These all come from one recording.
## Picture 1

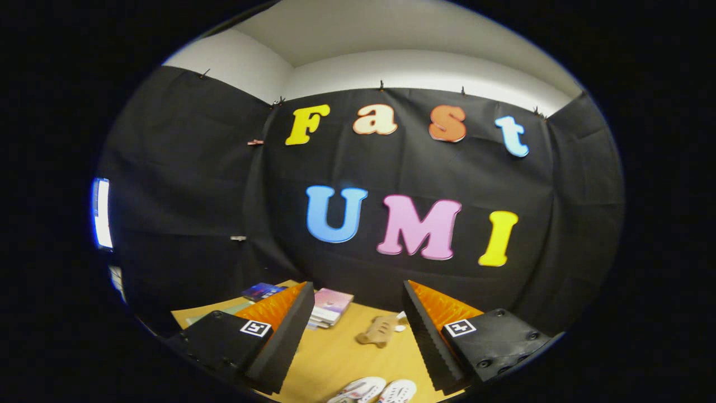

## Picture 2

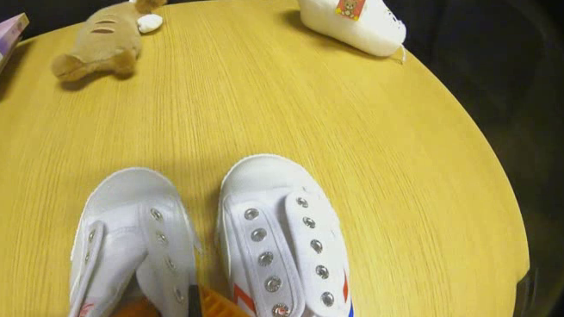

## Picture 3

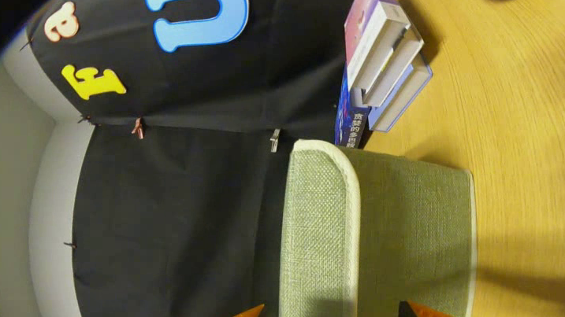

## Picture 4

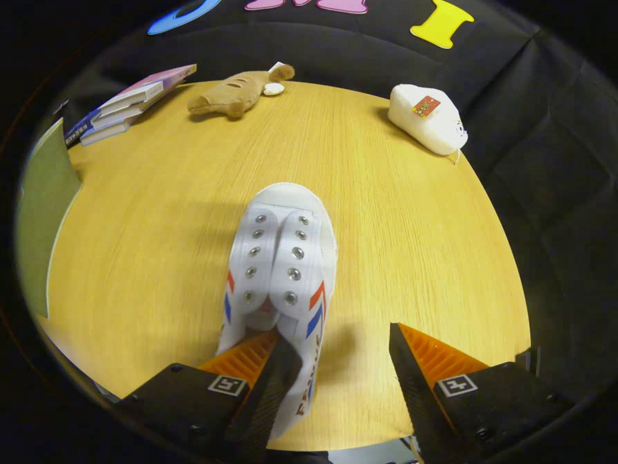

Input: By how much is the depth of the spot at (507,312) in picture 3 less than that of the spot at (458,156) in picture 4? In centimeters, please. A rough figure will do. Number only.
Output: 23
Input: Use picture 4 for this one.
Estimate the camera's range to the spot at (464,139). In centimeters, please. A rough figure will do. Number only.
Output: 31
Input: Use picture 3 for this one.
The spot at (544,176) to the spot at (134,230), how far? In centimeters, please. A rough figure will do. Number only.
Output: 134
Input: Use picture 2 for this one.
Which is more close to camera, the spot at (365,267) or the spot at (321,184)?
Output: spot at (365,267)
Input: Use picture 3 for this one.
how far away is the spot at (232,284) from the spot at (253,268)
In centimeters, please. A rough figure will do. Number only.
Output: 13
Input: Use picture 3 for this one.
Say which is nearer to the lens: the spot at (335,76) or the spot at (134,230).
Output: spot at (335,76)
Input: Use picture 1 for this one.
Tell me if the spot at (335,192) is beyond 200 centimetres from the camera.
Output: Nope.
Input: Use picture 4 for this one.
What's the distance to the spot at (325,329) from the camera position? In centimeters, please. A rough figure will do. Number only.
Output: 18
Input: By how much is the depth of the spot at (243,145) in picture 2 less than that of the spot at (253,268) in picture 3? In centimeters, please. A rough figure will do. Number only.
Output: 70
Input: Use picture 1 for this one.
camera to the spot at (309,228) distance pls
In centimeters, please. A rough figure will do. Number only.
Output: 97
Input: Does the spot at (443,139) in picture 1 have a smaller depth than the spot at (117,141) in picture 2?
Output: Nope.
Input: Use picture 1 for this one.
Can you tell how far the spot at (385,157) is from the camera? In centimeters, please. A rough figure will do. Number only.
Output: 86
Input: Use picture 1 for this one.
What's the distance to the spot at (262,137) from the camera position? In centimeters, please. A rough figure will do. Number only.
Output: 116
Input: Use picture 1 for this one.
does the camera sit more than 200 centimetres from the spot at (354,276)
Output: Nope.
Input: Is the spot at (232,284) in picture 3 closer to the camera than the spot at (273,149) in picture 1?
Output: Yep.
